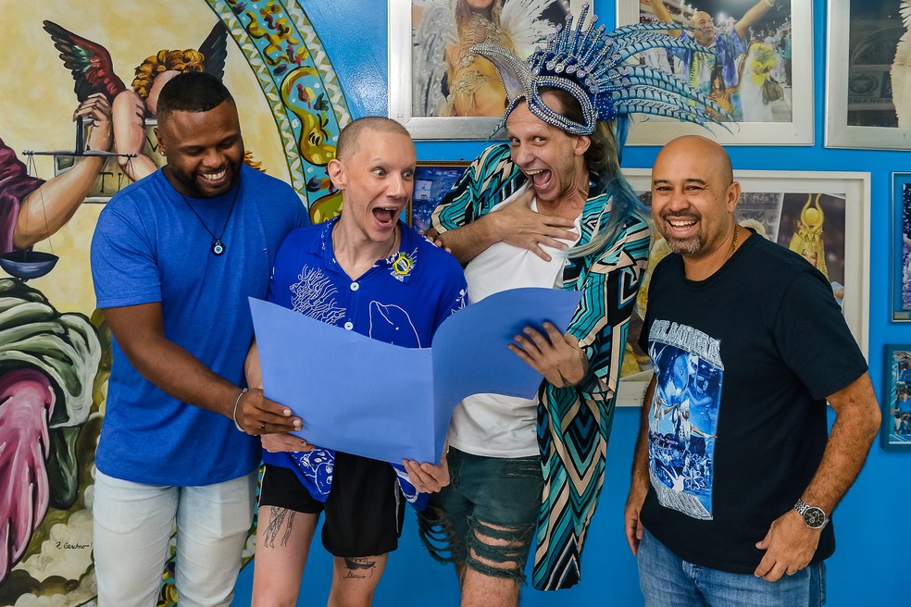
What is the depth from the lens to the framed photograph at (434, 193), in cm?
290.8
